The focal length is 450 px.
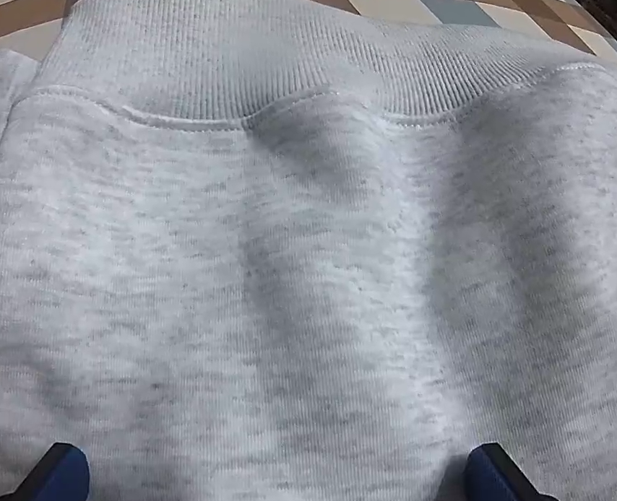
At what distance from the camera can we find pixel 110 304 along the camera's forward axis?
118 millimetres

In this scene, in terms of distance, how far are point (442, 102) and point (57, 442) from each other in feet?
0.581

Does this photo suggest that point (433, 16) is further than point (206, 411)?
Yes

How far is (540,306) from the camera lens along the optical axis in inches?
4.73

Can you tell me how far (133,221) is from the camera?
135 mm

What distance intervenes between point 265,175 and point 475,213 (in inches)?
2.76

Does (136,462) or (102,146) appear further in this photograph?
(102,146)

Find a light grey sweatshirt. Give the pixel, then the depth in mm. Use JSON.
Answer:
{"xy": [312, 279], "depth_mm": 121}

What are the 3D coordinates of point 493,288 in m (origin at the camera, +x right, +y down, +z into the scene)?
(0.056, 0.010, 0.128)

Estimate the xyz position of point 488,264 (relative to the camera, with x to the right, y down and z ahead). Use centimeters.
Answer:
(5.6, 0.3, 13.2)

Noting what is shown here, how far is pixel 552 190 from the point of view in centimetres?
12.7

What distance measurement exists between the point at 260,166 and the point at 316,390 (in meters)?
0.079

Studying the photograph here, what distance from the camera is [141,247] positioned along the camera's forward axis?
5.15 inches

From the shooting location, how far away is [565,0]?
0.416m

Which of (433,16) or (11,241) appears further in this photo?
(433,16)

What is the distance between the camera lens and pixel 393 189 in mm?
146

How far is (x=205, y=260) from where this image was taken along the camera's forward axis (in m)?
0.131
